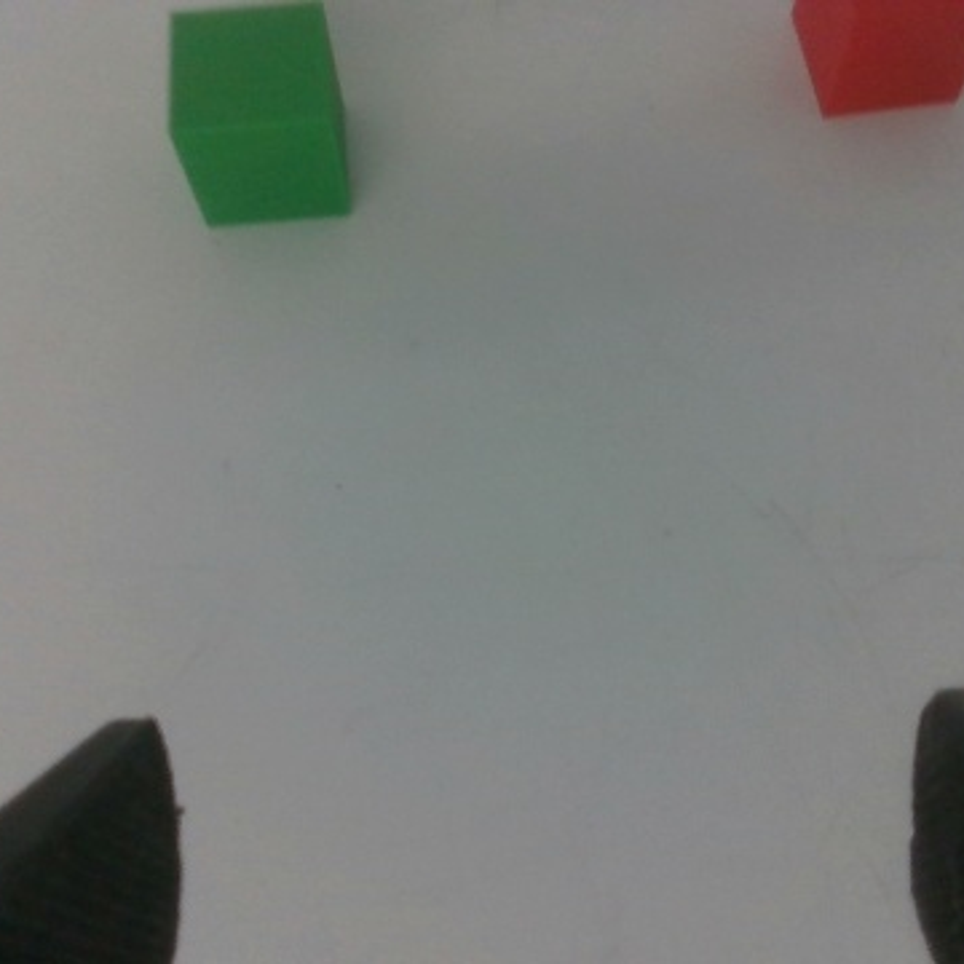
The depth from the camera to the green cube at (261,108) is 38.8 cm.
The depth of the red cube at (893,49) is 41.2 cm.
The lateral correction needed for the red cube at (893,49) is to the right.
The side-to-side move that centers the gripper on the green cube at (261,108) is 8.5 cm to the left.
